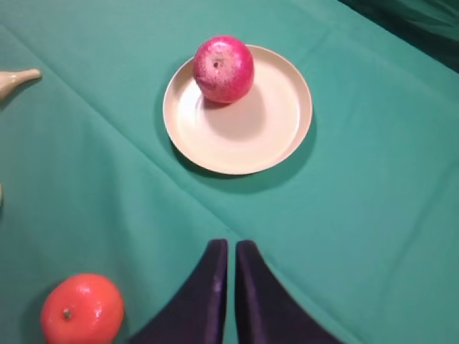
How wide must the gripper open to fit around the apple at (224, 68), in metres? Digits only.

0.070

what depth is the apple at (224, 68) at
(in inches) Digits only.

15.6

